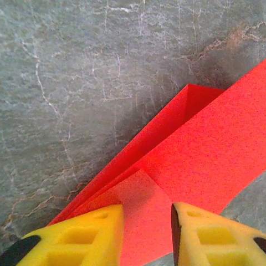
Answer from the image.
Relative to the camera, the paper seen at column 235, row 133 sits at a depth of 4.6 inches.
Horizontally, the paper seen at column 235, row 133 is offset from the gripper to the right.
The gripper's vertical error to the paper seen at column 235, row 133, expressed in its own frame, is 0.8 inches up.
